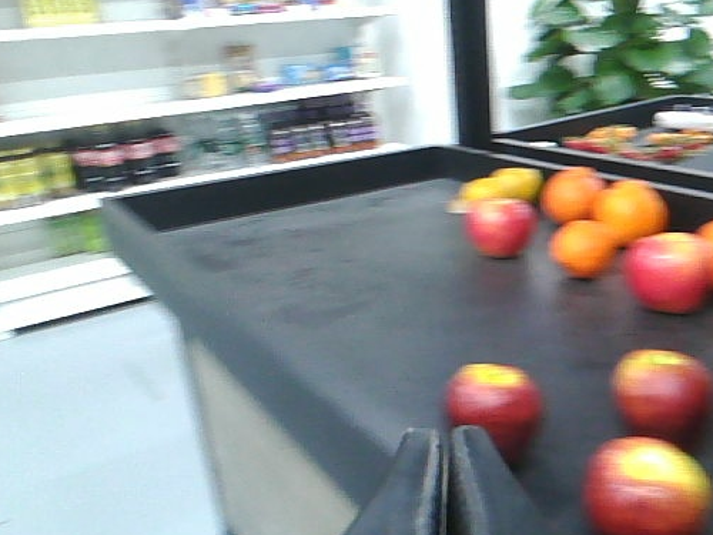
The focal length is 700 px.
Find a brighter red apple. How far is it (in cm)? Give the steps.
Location: (669, 263)
Edges: (623, 273), (710, 273)
Span in pixels = 710 - 623 = 87 px
Physical span ≈ 9.6 cm
Distance = focal length · physical span / span in pixels = 700 · 9.6 / 87 = 77.2 cm
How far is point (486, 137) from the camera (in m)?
1.546
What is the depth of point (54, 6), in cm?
250.0
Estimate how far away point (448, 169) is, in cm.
154.3
